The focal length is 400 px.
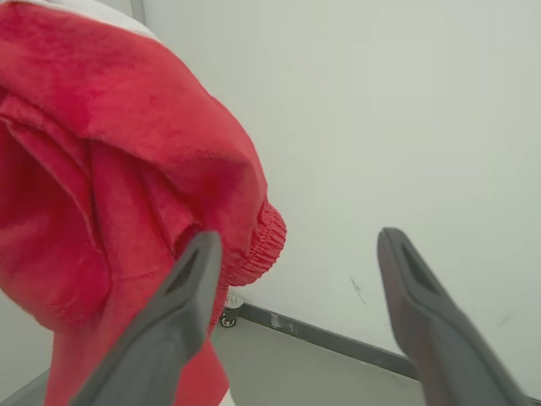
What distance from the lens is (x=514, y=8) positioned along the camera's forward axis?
1.718 ft

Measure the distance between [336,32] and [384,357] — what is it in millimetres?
607

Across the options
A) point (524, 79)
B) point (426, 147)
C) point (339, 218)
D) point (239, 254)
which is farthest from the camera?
point (339, 218)

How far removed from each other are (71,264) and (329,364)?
788 millimetres

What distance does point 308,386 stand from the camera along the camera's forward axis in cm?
78.2

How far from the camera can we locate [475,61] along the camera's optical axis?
22.25 inches

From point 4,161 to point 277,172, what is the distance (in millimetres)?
670

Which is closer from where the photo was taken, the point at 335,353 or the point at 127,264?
the point at 127,264

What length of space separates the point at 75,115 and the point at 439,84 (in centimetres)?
57.3

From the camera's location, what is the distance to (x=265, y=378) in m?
0.813

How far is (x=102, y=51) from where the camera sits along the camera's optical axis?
141 mm

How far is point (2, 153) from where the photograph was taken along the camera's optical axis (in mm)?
133

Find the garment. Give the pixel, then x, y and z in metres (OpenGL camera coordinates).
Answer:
(84, 140), at (-0.064, 0.021, -0.143)

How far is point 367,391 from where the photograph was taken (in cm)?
75.6

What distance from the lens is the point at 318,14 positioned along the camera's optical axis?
672 millimetres

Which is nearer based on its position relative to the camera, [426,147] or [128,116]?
[128,116]

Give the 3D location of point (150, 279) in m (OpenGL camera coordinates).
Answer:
(-0.047, -0.030, -0.156)

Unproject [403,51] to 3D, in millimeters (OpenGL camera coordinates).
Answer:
(193, 220, -614)
